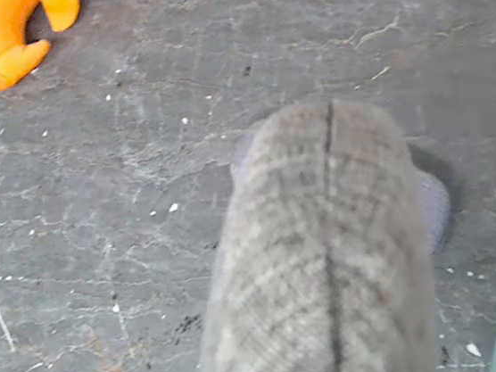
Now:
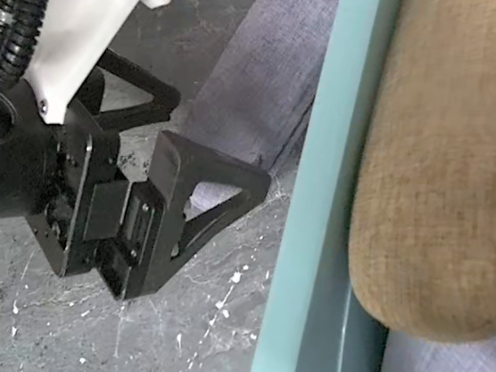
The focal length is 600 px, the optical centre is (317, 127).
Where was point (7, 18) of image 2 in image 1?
moved
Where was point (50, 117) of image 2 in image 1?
moved
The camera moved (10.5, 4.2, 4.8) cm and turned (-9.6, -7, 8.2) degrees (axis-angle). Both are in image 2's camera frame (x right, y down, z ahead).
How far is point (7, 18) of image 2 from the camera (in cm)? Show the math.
In image 1: it moved, so can't triangulate
Depth: about 21.3 cm
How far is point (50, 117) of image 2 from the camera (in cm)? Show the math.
In image 1: it moved, so can't triangulate
Depth: about 24.1 cm
